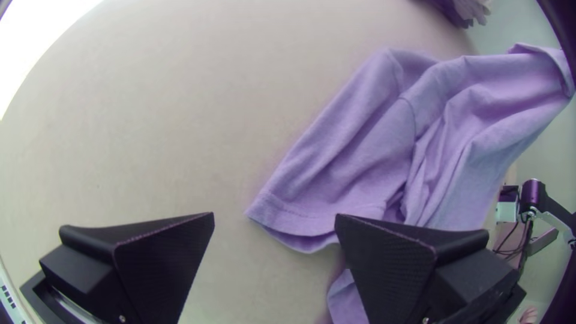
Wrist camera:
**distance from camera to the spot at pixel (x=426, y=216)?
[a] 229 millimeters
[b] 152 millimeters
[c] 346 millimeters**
b

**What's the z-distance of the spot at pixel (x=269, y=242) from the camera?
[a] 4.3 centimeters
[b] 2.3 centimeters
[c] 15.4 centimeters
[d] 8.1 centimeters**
c

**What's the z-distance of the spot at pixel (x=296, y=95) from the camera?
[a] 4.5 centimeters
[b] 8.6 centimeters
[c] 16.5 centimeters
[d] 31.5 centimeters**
c

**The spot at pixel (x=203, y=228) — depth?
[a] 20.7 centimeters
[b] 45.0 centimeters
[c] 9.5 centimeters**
c

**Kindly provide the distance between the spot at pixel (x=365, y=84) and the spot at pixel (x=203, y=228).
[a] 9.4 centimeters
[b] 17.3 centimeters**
b

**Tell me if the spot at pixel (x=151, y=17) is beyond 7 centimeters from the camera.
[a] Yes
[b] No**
a

